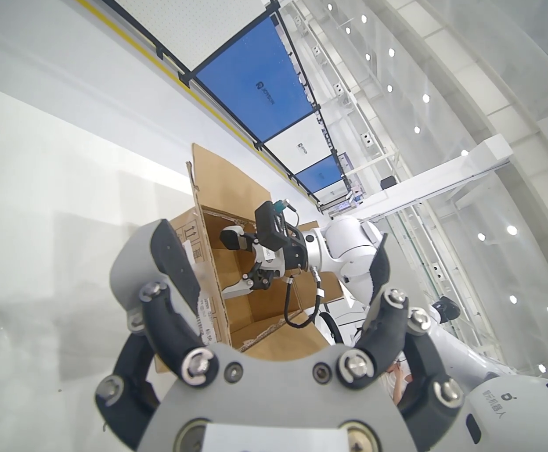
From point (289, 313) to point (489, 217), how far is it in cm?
665.2

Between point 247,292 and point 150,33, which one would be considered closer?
point 247,292

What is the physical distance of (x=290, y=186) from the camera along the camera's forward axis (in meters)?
4.44

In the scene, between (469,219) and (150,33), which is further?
(469,219)

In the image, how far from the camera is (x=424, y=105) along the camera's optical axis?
16.062ft

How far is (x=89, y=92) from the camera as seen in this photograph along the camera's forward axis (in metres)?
1.15

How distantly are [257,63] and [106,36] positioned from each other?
53.17 inches

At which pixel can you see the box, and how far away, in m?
[225,187], 0.425 m

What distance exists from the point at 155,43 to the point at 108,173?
2.20 m

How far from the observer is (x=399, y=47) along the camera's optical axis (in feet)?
15.65

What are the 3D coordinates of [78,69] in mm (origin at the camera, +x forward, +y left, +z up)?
(1131, 1143, 910)

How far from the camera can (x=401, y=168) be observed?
6120mm

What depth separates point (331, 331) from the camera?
81.21 inches

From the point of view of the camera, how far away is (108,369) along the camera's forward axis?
281 millimetres

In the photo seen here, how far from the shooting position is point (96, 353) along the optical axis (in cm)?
27.8

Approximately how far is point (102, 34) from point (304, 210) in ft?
12.77

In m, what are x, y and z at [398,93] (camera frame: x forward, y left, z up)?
(5.688, -3.536, 3.782)

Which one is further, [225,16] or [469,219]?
[469,219]
